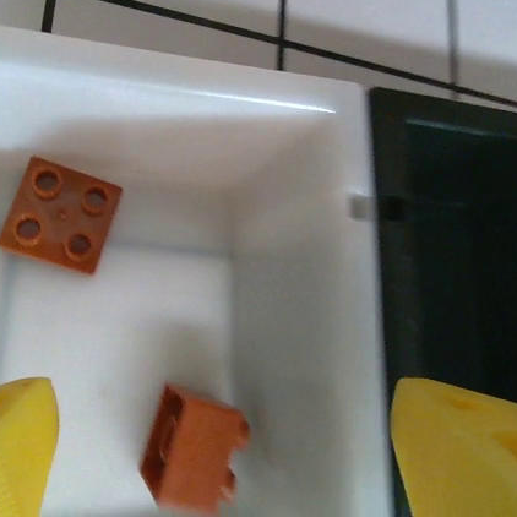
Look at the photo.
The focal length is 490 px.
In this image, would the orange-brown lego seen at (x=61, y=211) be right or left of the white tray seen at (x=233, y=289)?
left
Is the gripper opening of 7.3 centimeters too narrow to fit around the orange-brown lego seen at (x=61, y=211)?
No.
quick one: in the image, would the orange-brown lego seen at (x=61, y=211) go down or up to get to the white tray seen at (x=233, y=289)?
down
